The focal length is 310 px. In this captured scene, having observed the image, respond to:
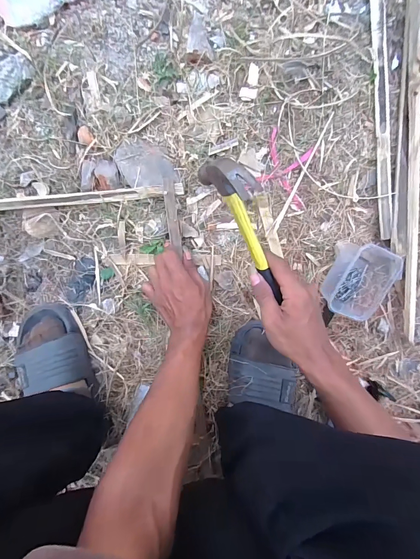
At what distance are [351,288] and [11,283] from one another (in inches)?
21.52

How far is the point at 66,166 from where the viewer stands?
462mm

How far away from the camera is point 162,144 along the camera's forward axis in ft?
1.475

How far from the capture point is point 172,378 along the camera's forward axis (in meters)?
0.363

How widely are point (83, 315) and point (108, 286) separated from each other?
6.7cm

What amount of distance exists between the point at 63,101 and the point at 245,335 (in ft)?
1.434

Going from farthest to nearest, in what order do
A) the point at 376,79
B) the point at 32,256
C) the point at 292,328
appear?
the point at 32,256
the point at 376,79
the point at 292,328

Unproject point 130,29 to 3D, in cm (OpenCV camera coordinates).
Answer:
(-11.4, -36.0, 44.3)

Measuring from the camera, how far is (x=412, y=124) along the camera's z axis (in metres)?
0.428

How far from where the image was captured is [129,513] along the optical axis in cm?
24.6

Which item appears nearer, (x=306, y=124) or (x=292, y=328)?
(x=292, y=328)

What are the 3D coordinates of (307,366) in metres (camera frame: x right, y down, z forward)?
(0.107, 0.096, 0.340)

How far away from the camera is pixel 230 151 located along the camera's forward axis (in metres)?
0.447

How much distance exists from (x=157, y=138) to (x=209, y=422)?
0.457 meters

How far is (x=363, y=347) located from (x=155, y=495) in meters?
0.390

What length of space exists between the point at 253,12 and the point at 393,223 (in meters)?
0.360

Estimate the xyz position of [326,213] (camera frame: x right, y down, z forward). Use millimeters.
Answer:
(175, -100, 464)

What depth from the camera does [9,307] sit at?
0.510m

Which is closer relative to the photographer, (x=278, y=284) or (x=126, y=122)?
(x=278, y=284)

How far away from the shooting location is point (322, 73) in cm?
43.4

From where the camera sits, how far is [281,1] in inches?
16.92

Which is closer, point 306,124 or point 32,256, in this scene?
point 306,124

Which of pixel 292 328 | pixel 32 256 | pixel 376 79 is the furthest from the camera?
pixel 32 256
